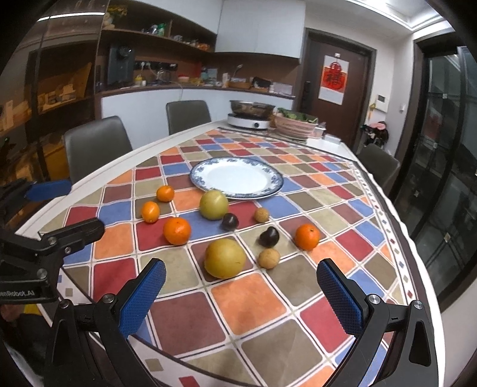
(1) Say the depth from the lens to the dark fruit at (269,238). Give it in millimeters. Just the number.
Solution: 256
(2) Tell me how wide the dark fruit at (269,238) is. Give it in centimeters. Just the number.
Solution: 3.0
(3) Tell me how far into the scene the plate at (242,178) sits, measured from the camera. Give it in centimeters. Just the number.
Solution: 43.4
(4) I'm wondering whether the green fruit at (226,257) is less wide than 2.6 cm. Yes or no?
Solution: no
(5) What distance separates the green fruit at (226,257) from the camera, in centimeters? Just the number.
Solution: 19.4
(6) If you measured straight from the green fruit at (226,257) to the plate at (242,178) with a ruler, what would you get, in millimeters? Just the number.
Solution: 270
